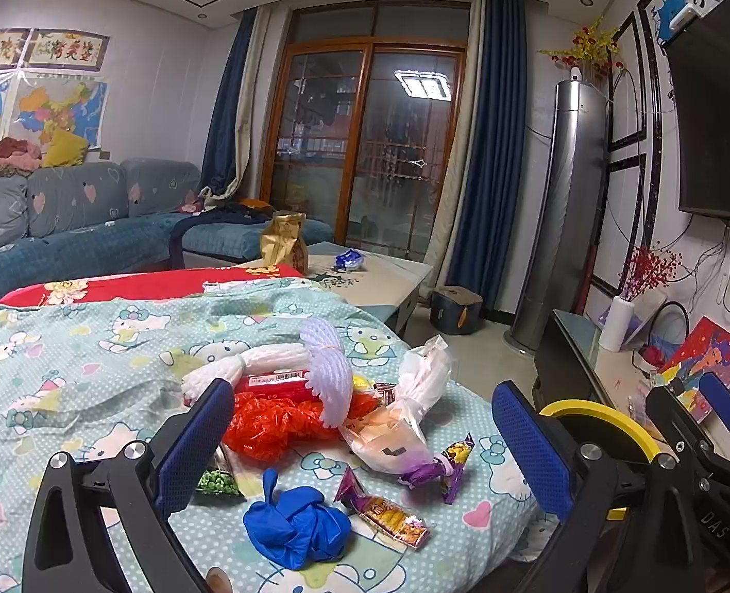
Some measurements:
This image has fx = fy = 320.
sensor-to-surface at (428, 331) distance: 1.96 m
depth order the surface at (216, 265) vs the surface at (310, 479) - farther: the surface at (216, 265)
dist the surface at (310, 479) to the surface at (106, 199): 2.77 m
which farther the surface at (106, 199) or the surface at (305, 37): the surface at (305, 37)
depth of the surface at (388, 176): 2.53 m
depth at the surface at (401, 503): 0.22 m
